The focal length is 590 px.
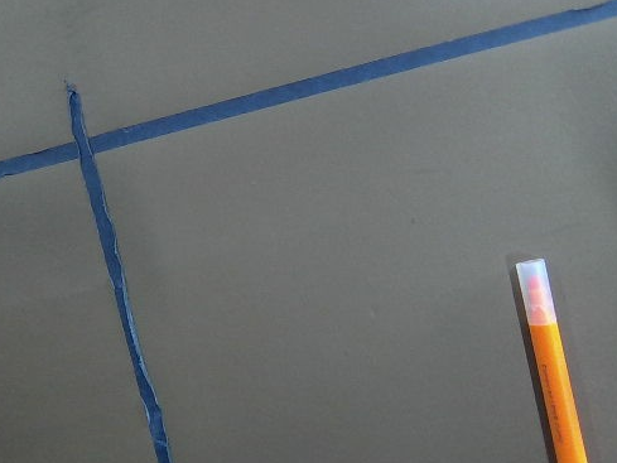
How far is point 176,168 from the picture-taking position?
0.34 m

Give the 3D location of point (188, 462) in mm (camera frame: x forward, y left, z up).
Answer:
(341, 71, -137)

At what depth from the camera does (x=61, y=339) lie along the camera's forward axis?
34.1cm

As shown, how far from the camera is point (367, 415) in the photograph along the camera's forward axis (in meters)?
0.34

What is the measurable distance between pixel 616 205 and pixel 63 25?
335 mm

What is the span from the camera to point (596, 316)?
341 millimetres

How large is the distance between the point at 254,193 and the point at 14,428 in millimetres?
201

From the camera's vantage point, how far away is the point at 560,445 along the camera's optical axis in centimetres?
33.4

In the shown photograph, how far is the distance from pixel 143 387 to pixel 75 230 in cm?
10.1

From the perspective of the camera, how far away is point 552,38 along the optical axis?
343 millimetres

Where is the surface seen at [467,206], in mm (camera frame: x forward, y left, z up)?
(342, -91, 14)

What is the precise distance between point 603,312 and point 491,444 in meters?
0.10

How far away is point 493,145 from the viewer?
342 mm

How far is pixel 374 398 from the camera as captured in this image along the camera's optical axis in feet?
1.12

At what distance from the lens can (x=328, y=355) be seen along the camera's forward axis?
13.43 inches

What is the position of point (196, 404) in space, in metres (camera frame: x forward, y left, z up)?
(0.341, 0.066, -0.102)

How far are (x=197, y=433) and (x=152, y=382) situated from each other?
0.04 metres

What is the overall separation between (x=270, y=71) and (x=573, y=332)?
23.1 centimetres
